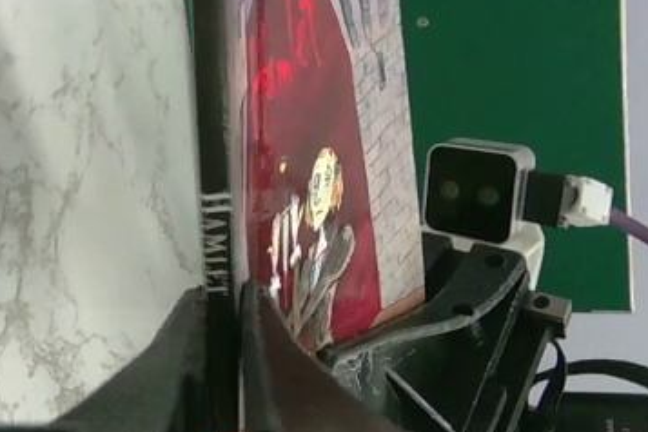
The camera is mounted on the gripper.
| the book at pixel column 309, row 204 depth from viewpoint (millimetres) | 186 |
| L/R offset to the book at pixel column 309, row 204 (millimetres; use signs: + is right) | +21 |
